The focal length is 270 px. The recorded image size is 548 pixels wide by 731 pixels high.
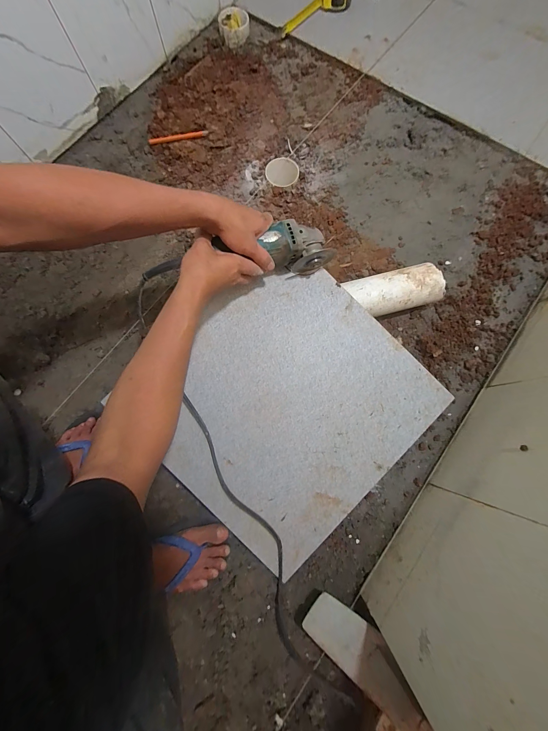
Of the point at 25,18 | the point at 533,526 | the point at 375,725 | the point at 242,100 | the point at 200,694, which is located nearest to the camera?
the point at 533,526

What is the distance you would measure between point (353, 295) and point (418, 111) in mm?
680

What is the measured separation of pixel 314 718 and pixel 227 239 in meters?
0.810

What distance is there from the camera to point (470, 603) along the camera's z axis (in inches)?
13.50

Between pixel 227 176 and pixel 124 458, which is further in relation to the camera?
pixel 227 176

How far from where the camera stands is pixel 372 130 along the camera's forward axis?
0.774 meters

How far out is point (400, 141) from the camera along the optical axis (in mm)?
776

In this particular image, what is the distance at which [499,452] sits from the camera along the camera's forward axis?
456 millimetres

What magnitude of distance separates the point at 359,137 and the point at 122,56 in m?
0.668

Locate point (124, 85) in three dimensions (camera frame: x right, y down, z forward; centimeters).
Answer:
(-42.2, -78.9, 77.6)

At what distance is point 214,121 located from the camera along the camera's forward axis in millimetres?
783

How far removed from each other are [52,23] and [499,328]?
121.6 cm

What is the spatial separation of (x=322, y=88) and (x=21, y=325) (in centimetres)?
104.9

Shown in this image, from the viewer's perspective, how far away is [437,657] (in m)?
0.329

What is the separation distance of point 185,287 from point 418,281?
18.52 inches

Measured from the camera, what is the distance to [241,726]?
477mm

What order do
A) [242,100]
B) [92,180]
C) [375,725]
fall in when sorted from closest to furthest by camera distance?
1. [92,180]
2. [375,725]
3. [242,100]

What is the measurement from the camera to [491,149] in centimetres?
75.5

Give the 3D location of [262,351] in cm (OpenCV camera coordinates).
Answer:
(-2.2, -2.7, 54.7)

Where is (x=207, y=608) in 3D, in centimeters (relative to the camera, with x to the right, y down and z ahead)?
(-12.5, 45.7, 51.7)

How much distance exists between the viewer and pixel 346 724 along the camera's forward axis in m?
0.460

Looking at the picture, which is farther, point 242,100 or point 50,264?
point 242,100

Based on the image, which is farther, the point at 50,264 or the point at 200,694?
the point at 50,264
